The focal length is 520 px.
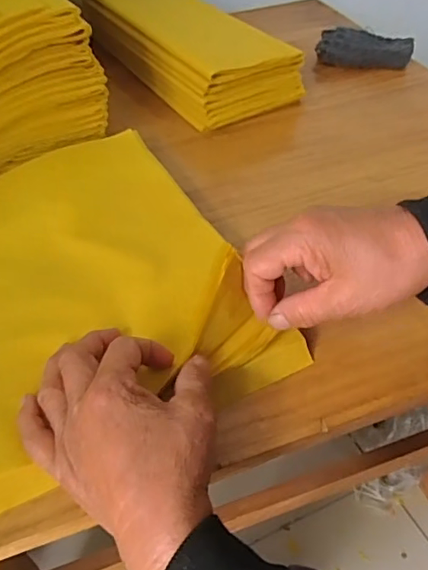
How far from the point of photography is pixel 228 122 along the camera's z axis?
56.5cm

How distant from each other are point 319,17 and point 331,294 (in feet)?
2.016

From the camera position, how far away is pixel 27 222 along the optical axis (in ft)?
1.403

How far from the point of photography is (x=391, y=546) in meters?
0.700

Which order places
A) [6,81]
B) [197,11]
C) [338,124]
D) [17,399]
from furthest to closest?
[197,11] → [338,124] → [6,81] → [17,399]

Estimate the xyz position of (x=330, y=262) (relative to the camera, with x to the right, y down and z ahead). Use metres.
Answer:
(0.065, -0.012, 0.296)

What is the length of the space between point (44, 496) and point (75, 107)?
0.356 m

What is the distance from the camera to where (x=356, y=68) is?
65.1cm

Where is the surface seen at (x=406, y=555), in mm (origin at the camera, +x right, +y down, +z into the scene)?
(261, 368, 685)

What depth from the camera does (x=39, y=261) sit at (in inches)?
15.53

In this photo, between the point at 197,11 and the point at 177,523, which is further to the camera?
the point at 197,11

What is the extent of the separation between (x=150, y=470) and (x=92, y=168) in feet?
1.050

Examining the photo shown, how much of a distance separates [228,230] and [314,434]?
199mm

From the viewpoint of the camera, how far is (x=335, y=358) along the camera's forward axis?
35.4 centimetres

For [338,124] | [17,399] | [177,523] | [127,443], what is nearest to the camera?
[177,523]

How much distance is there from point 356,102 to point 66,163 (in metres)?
0.328

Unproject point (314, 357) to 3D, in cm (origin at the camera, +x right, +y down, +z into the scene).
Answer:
(6.8, 5.0, 35.3)

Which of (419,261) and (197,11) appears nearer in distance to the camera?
(419,261)

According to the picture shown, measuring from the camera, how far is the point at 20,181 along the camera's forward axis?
47.1 centimetres

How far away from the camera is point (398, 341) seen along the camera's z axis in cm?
36.3

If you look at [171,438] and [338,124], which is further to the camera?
[338,124]

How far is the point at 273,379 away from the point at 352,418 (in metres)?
0.056

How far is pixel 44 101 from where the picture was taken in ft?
1.579
